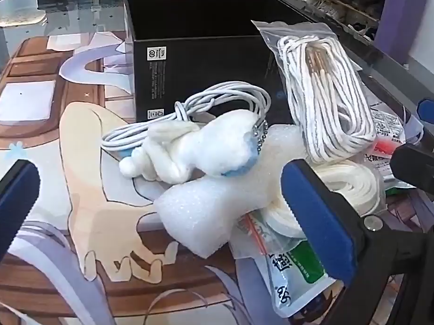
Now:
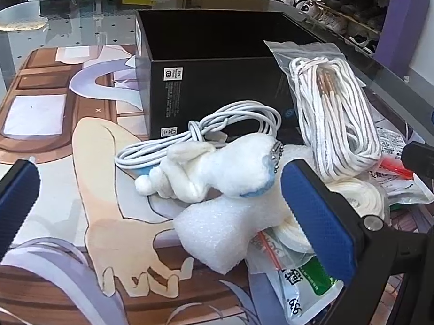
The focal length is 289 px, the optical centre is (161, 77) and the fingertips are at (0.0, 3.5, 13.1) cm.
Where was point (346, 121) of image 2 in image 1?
[338, 101]
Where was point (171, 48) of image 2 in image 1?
[155, 28]
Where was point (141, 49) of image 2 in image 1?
[128, 32]
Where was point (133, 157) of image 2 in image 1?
[117, 139]
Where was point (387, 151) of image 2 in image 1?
[383, 133]
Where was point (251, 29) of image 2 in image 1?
[239, 10]
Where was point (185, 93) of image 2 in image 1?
[169, 73]
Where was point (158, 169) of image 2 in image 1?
[140, 149]
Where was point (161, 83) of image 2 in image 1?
[145, 63]
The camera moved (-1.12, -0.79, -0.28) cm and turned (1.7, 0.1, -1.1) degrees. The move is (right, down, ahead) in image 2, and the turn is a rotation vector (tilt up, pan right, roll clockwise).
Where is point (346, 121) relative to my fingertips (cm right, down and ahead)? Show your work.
Same point in image 1: (338, 101)
Lens distortion: too large to triangulate
Depth by eye ≈ 17.1 cm
Right of the camera ≈ 13.0 cm
Down from the camera ≈ 3.1 cm
Offset = (right, down, depth) − fingertips = (13.0, 3.1, 17.1) − (0.0, 3.5, 13.1) = (13.0, -0.4, 4.0) cm
Between the fingers? no
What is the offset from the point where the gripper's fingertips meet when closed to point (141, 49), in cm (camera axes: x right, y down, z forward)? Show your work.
Same point in image 1: (128, 32)
Lens distortion: small
Without the rotation = (128, 32) rotated by (-1.7, -0.1, 1.1) degrees = (128, 40)
Disparity in x = 128 − 141 = -13 px
Pixels from centre = 128 − 161 = -33 px
Depth = (focal length × move right − pixels from centre × move ahead) ÷ disparity = (289 × (-1.12) − (-33) × (-0.28)) ÷ (-13) = (-323.68 − 9.24) ÷ (-13) = -332.92 ÷ (-13) = 25.6 cm
Right of the camera = (x − centre x) × depth ÷ focal length = (141 − 161) × 25.6 ÷ 289 = -1.8 cm
Down from the camera = (y − centre y) × depth ÷ focal length = (49 − 77) × 25.6 ÷ 289 = -2.5 cm
Offset = (right, down, depth) − fingertips = (-1.8, -2.5, 25.6) − (0.0, 3.5, 13.1) = (-1.8, -6.0, 12.5) cm
Between the fingers? no
